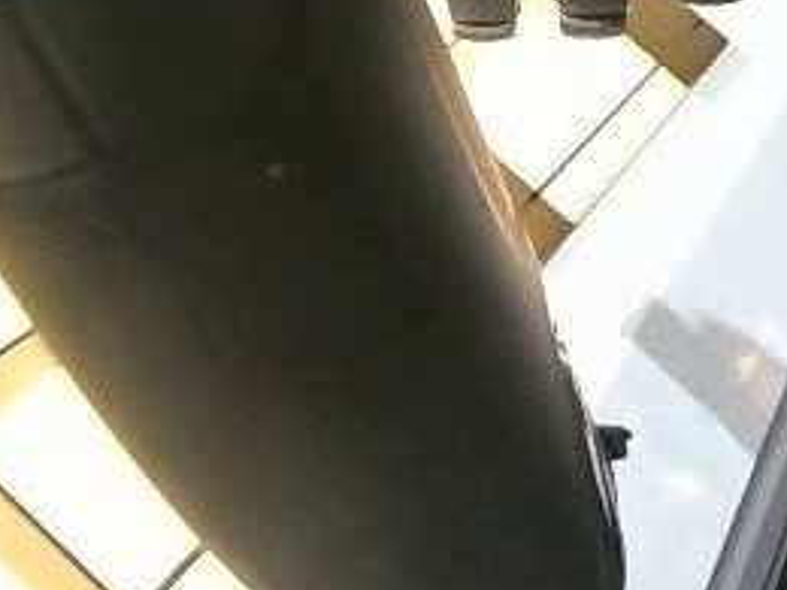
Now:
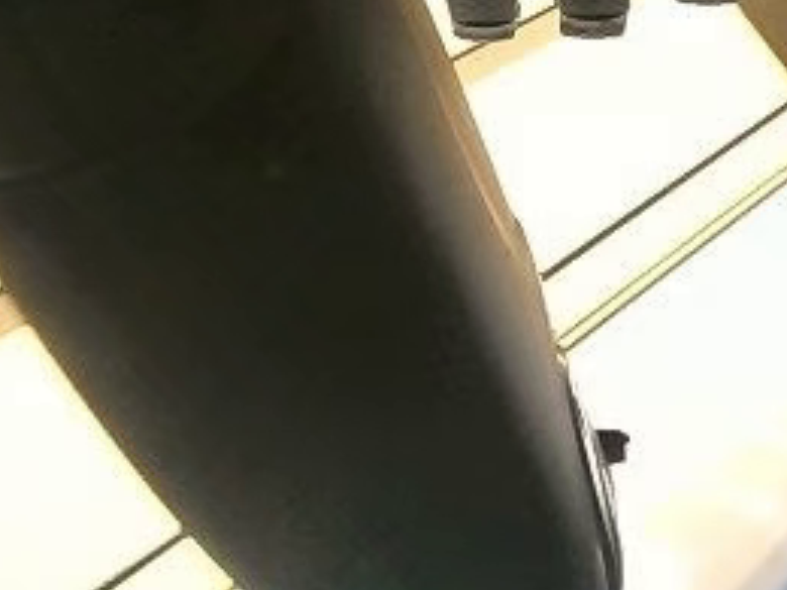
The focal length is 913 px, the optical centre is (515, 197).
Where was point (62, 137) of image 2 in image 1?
on the gripper
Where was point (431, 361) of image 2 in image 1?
on the gripper
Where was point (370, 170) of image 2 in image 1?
on the gripper
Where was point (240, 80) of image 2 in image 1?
on the gripper
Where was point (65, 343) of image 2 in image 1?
on the gripper
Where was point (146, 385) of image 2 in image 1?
on the gripper
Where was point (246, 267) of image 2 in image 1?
on the gripper
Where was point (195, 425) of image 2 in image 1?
on the gripper
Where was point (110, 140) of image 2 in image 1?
on the gripper
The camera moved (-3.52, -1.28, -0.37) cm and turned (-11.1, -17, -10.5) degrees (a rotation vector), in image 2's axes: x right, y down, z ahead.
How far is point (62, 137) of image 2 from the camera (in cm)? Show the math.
Match in image 1: it moves with the camera, so can't triangulate
Depth ≈ 5.4 cm
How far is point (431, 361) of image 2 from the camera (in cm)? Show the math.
Match in image 1: it moves with the camera, so can't triangulate
Depth ≈ 6.9 cm
